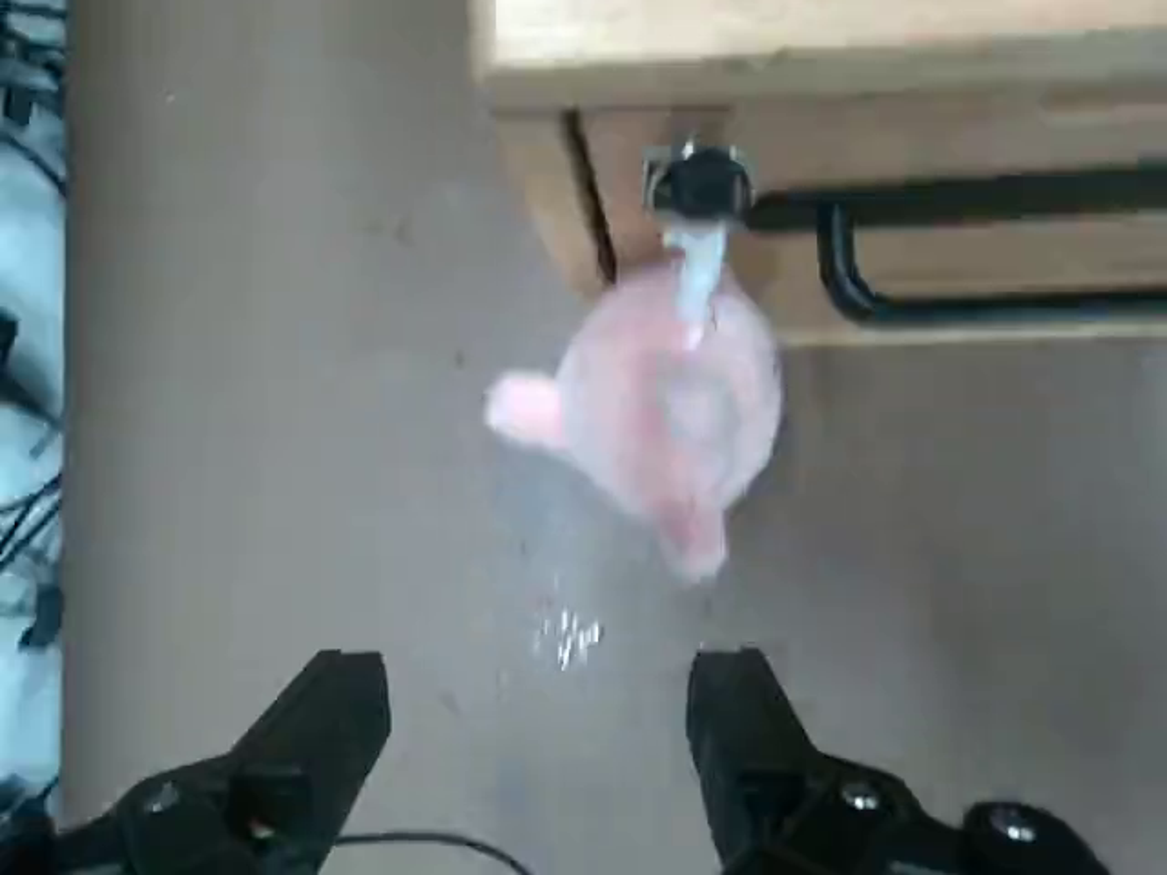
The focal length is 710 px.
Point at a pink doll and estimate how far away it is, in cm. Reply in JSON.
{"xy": [664, 412], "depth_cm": 18.6}
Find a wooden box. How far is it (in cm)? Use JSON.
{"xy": [821, 55], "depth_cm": 11.3}
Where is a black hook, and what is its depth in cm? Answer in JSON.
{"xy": [693, 183], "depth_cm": 15.2}
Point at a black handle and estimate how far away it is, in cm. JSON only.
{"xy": [949, 201], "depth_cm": 18.3}
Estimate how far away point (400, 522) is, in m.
0.45
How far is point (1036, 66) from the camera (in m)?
0.12
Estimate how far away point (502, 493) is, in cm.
44.7
